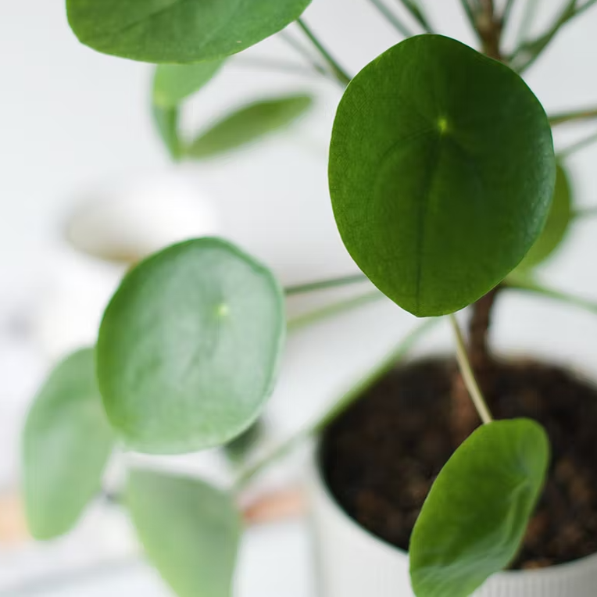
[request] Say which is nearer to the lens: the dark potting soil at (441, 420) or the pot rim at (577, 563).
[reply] The pot rim, by the look of it.
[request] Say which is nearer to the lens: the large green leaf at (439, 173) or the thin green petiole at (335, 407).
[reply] The large green leaf, by the look of it.
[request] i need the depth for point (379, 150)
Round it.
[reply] It's roughly 37 centimetres from the lens.
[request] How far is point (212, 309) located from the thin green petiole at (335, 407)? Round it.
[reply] roughly 8 centimetres
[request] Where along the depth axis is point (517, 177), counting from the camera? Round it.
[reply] 38 centimetres or so.
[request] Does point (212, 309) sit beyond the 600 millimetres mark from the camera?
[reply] no
